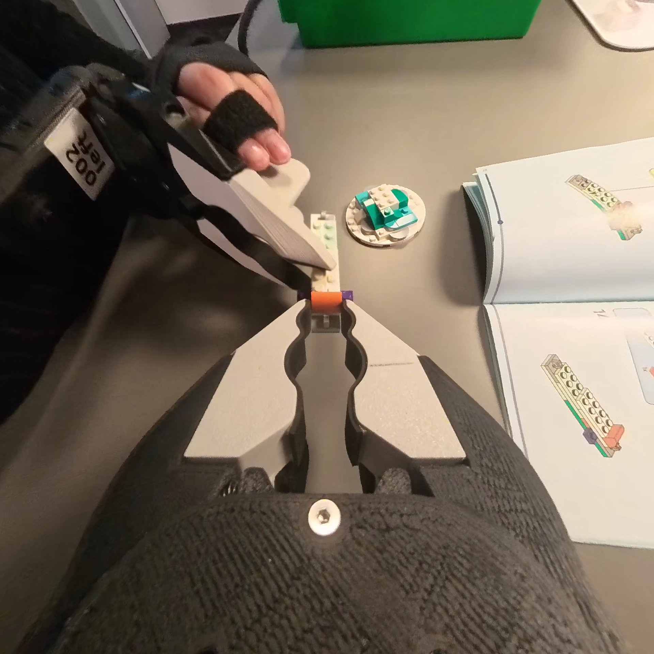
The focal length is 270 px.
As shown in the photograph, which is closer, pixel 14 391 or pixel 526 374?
pixel 526 374

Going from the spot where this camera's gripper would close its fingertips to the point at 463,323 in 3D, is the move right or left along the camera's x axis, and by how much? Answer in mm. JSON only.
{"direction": "right", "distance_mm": 91}

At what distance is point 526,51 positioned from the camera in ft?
0.961

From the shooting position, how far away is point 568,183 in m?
0.175

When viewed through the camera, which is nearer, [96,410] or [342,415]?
[342,415]

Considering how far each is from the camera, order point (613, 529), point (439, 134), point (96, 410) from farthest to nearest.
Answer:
point (439, 134) > point (96, 410) > point (613, 529)

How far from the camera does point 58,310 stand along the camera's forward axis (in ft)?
0.703

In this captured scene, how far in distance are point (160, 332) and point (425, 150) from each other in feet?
0.922

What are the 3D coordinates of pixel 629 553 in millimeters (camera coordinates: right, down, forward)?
(138, 103, 125)

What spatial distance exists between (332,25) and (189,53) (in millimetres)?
298

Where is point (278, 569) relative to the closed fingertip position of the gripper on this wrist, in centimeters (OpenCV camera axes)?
(-0.7, 5.2, -10.9)

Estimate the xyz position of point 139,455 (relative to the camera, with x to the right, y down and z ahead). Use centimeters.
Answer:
(-4.4, 3.0, 6.4)

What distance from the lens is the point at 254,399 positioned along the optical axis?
0.079m

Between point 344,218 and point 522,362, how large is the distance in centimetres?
16.9

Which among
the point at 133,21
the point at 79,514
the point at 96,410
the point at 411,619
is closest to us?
the point at 411,619

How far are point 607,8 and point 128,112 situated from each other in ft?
1.618

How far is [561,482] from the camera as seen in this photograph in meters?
0.139

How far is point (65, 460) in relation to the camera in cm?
18.3

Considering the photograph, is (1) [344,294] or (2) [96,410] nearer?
(1) [344,294]

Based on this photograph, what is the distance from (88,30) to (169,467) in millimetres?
345

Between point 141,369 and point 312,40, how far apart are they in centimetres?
44.5

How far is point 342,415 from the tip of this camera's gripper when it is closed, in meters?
0.070

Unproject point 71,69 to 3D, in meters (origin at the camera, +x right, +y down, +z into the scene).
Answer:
(-0.144, -0.145, 0.155)

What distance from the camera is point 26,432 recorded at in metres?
0.195

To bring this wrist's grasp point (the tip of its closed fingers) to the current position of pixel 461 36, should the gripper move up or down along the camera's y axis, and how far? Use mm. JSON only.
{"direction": "up", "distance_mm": 319}

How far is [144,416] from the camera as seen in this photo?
0.187 metres

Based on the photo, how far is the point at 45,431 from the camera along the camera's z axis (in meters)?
0.193
